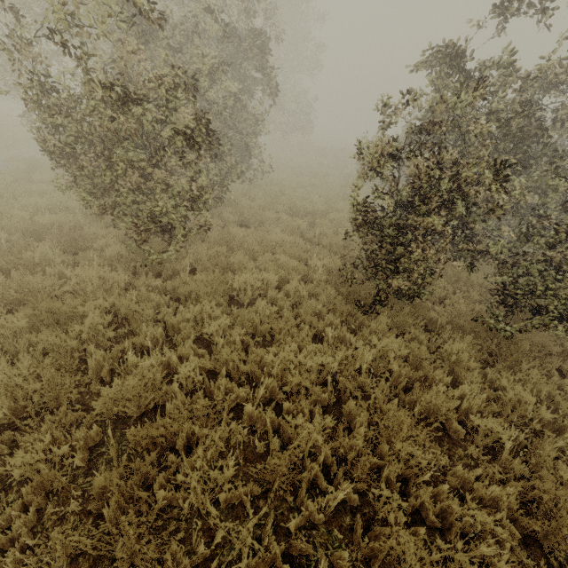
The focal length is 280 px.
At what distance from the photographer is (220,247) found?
6.64 meters

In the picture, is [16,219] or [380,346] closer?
[380,346]

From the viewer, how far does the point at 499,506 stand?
119 inches

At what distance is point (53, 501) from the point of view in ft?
8.96

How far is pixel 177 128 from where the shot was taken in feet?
12.0

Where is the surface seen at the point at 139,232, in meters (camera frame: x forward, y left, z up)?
(5.19, 2.64, 0.93)

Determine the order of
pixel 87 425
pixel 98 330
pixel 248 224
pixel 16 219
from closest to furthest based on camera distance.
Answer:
pixel 87 425 → pixel 98 330 → pixel 16 219 → pixel 248 224

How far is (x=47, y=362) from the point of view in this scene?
3.24m

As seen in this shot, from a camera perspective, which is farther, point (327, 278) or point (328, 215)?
point (328, 215)

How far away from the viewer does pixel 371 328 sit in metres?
5.27

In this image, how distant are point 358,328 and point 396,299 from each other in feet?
4.59

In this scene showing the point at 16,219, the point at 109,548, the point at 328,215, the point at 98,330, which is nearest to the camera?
the point at 109,548

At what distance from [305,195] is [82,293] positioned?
10792 millimetres

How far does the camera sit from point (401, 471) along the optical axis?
10.5ft

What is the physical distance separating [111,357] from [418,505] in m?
4.22

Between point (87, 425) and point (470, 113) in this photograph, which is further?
point (470, 113)

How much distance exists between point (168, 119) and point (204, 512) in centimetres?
504

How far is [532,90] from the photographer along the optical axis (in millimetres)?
5047

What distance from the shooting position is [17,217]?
7285 mm

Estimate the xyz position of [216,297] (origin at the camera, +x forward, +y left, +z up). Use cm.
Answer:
(551, 132, -27)

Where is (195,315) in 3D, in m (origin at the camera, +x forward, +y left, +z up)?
(4.82, 1.50, -0.53)

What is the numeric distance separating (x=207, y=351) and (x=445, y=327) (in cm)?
489

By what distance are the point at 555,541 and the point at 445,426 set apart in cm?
139
